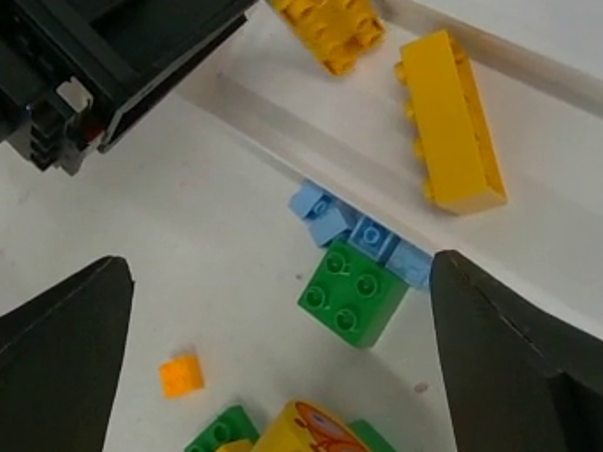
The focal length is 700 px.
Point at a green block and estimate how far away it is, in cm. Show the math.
Location: (354, 296)
Opposite edges: (315, 271), (388, 319)
Size in pixels = sqrt((388 - 315)^2 + (319 - 271)^2) = 87 px
True size ≈ 3.5 cm
Depth = focal length * true size / size in pixels = 700 * 3.5 / 87 = 28.2 cm
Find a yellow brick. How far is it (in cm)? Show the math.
Location: (454, 139)
Opposite edges: (423, 38), (470, 211)
Size in pixels = sqrt((470 - 423)^2 + (211 - 38)^2) = 179 px
True size ≈ 6.6 cm
Depth = focal length * true size / size in pixels = 700 * 6.6 / 179 = 25.8 cm
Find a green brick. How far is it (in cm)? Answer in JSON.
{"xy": [232, 424], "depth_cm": 29.6}
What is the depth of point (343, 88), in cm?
30.8
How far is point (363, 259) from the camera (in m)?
0.271
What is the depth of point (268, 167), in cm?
32.2
